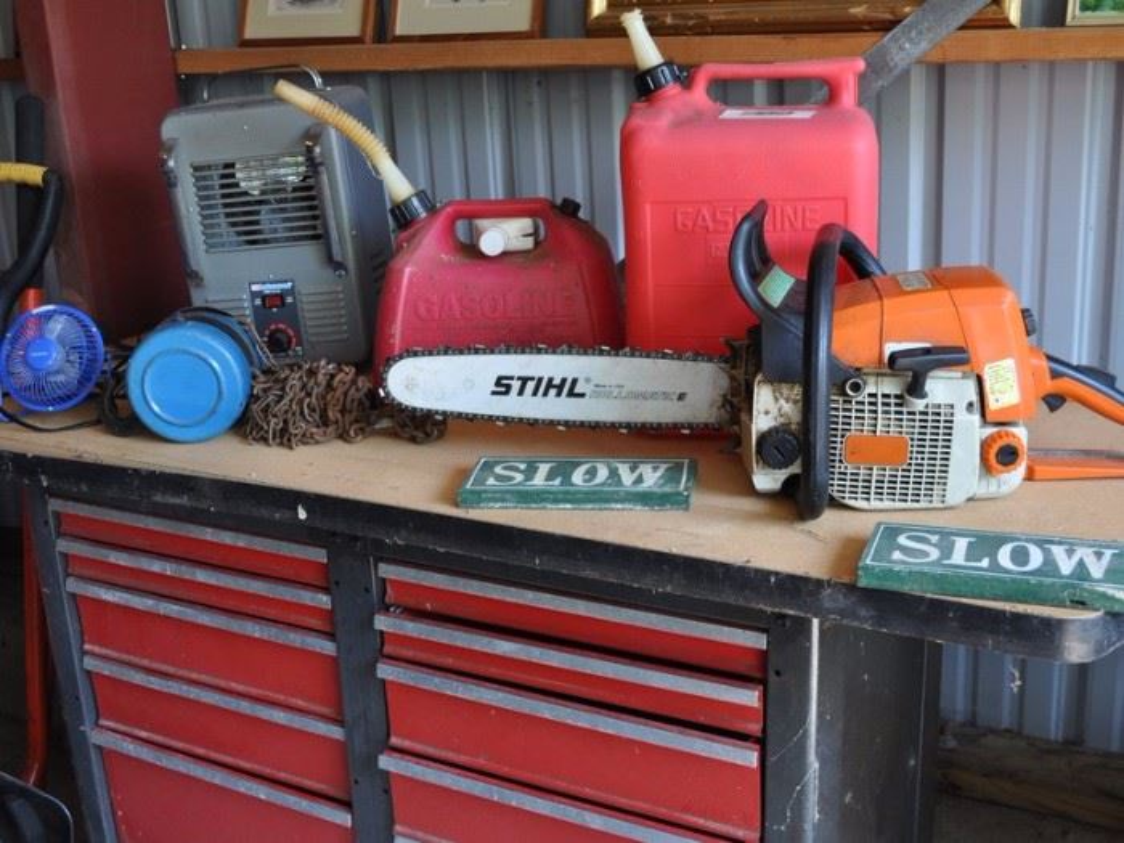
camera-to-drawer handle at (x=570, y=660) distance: 2.15 m
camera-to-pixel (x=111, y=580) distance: 2.50 m
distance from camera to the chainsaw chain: 2.24 m
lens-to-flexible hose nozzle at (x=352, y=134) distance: 2.42 m
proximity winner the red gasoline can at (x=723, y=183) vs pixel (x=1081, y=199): The red gasoline can at (x=723, y=183)
